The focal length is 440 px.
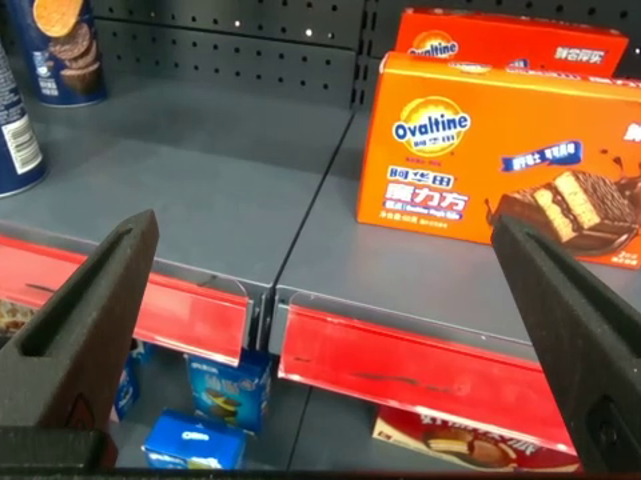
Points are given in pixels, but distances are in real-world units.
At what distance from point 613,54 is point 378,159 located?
0.767ft

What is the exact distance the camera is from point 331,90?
0.449m

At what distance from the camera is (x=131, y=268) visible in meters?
0.101

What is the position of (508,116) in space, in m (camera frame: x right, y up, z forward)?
(0.098, 0.065, 0.234)

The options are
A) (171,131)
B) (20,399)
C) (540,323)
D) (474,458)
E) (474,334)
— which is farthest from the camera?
(474,458)

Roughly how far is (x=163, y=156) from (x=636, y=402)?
0.338 m

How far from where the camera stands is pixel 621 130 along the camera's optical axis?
23.1 cm

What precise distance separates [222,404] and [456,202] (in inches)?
17.35

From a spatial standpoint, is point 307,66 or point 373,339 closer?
point 373,339

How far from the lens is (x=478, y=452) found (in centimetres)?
56.9

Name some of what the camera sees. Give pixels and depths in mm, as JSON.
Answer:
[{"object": "orange box", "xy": [513, 160], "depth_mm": 249}, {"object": "red price strip", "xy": [406, 354], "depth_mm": 229}]

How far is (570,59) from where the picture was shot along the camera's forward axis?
0.357 m

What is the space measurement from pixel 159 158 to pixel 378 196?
18.4cm

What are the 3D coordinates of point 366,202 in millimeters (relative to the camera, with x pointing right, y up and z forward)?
(29, 24, 279)

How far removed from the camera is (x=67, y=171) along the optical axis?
32.1 centimetres

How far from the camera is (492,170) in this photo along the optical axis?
0.834ft

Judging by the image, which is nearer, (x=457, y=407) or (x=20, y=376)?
(x=20, y=376)

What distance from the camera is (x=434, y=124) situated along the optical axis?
243 mm
